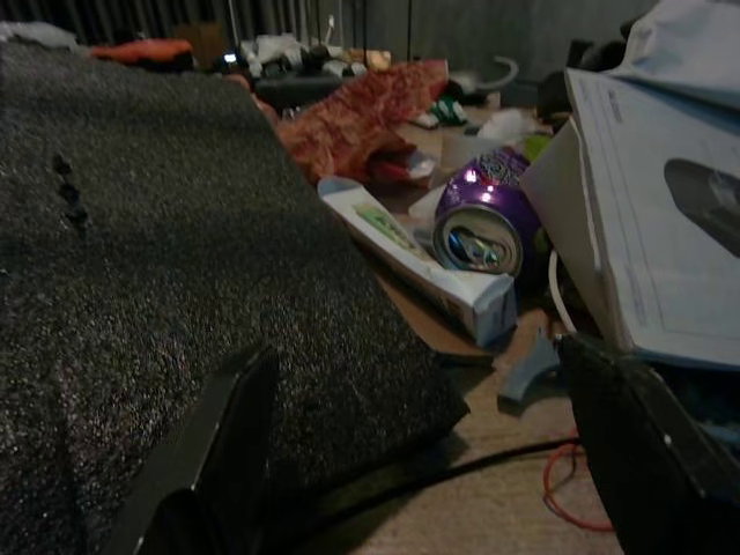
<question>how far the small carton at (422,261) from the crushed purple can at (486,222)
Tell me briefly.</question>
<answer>About 0.041 meters apart.</answer>
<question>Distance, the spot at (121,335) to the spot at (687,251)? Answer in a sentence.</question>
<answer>The distance is about 0.188 meters.</answer>
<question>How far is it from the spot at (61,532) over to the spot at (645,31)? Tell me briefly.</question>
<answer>Just about 0.292 meters.</answer>
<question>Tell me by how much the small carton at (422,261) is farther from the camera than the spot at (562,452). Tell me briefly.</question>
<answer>0.050 meters.</answer>
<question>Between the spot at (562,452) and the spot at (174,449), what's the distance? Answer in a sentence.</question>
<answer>That's roughly 0.152 meters.</answer>
